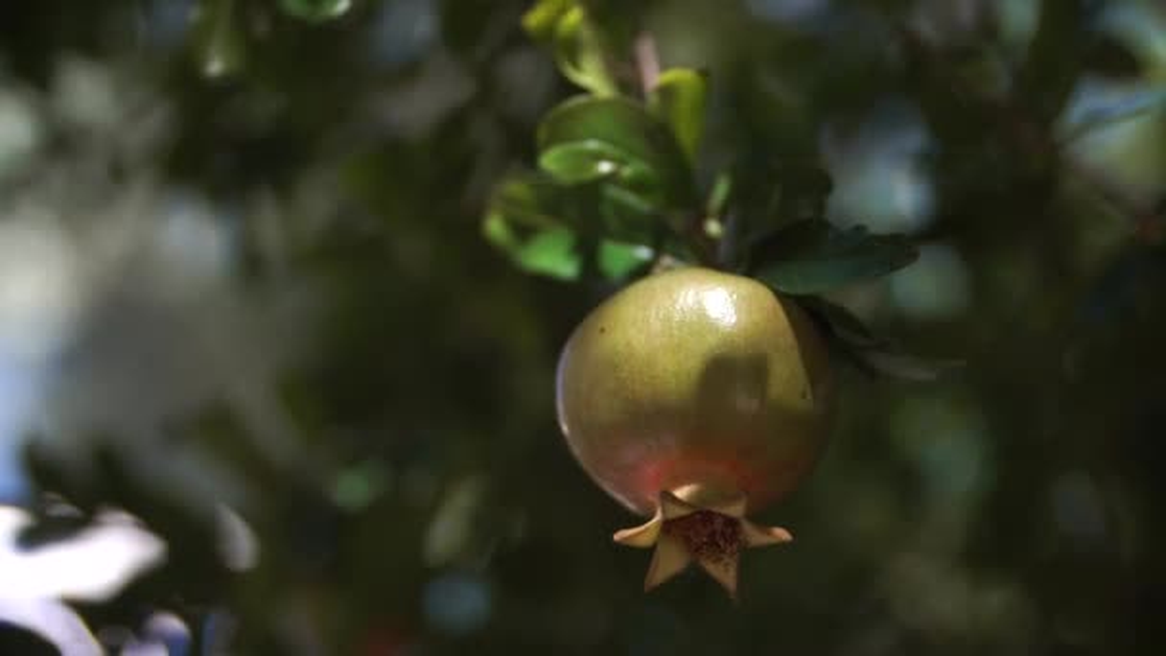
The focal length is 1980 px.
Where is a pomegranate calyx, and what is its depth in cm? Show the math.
Pixel: (699, 539)
Endpoints: (616, 541), (791, 536)
Size in pixels = √((791 − 616)² + (541 − 536)²) = 175 px
True size ≈ 4.4 cm
Depth = focal length × true size ÷ size in pixels = 1980 × 4.4 ÷ 175 = 49.8 cm
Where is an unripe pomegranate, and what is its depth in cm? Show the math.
Pixel: (695, 411)
Endpoints: (691, 269), (729, 591)
Size in pixels = √((729 − 691)² + (591 − 269)²) = 324 px
True size ≈ 7.9 cm
Depth = focal length × true size ÷ size in pixels = 1980 × 7.9 ÷ 324 = 48.3 cm
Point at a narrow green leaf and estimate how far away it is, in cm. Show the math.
Pixel: (827, 257)
Endpoints: (752, 261), (915, 252)
Size in pixels = √((915 − 752)² + (261 − 252)²) = 163 px
True size ≈ 4.1 cm
Depth = focal length × true size ÷ size in pixels = 1980 × 4.1 ÷ 163 = 49.8 cm
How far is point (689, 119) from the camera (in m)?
0.544
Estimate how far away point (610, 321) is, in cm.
48.9
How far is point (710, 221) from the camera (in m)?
0.557
